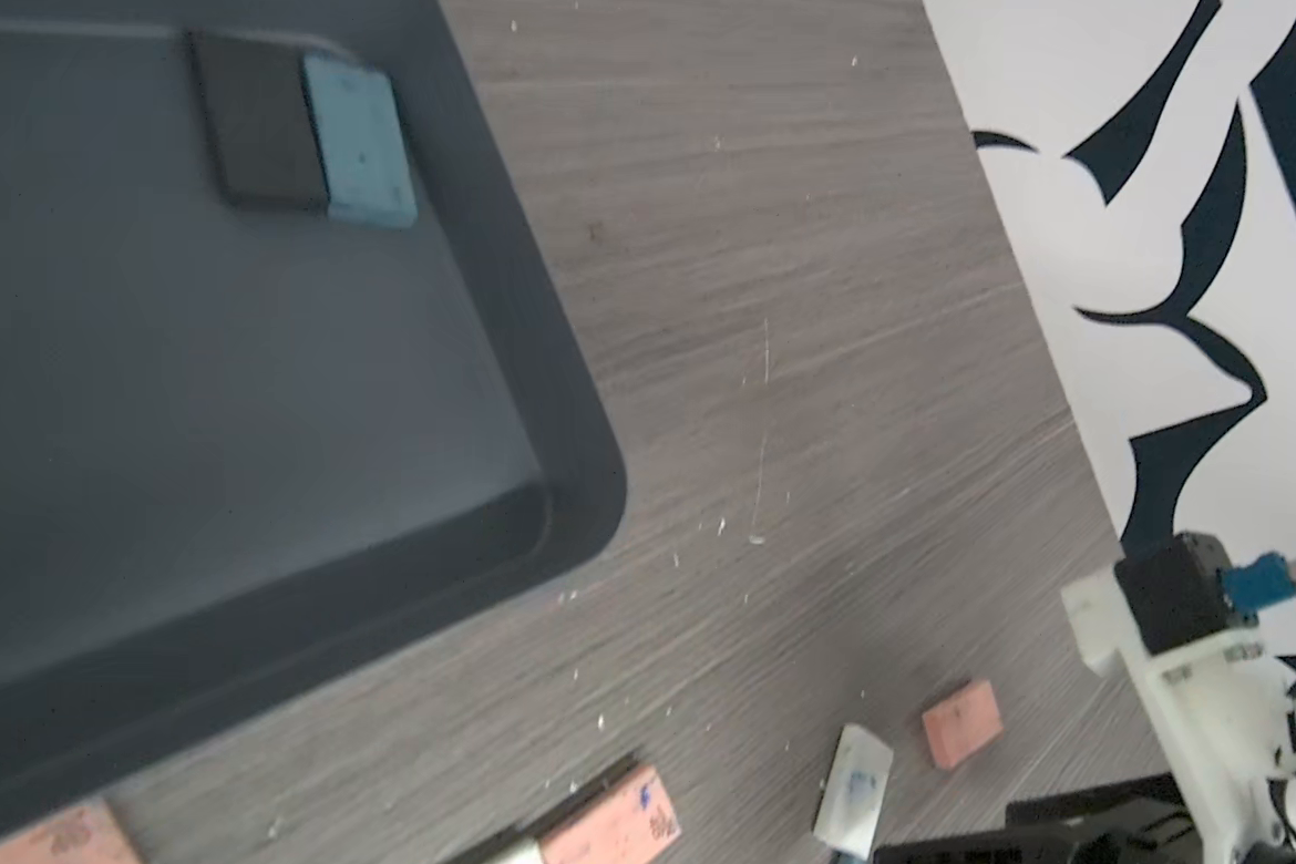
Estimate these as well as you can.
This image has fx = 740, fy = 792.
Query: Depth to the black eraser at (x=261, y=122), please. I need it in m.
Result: Approximately 0.211 metres
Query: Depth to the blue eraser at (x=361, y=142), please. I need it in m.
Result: Approximately 0.229 metres
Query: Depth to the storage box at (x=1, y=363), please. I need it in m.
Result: Approximately 0.176 metres
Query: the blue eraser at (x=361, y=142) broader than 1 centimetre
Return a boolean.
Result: True
